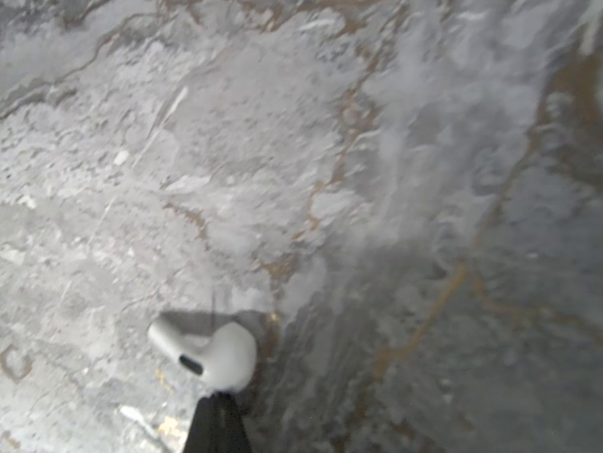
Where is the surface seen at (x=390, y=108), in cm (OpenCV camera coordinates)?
(2.2, -3.0, 10.1)

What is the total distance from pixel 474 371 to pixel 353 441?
0.110 ft

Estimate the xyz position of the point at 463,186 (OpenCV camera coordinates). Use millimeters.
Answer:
(38, -10, 99)

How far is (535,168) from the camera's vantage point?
0.098 m

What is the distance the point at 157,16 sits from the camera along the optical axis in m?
0.107

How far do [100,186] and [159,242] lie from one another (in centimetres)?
2.9

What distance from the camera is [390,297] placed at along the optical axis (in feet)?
0.319

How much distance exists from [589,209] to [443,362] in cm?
4.6

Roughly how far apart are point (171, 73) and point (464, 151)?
0.286 feet

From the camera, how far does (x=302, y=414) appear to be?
9.6 centimetres

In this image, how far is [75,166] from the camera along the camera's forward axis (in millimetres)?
105

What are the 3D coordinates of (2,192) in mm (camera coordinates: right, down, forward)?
(-112, -12, 105)

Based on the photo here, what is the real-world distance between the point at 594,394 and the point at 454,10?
9.1cm

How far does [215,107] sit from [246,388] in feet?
0.260

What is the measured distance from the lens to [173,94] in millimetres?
104

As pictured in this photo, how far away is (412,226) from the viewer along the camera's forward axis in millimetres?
98

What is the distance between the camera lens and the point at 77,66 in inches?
4.22

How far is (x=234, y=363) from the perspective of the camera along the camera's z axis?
0.092 m
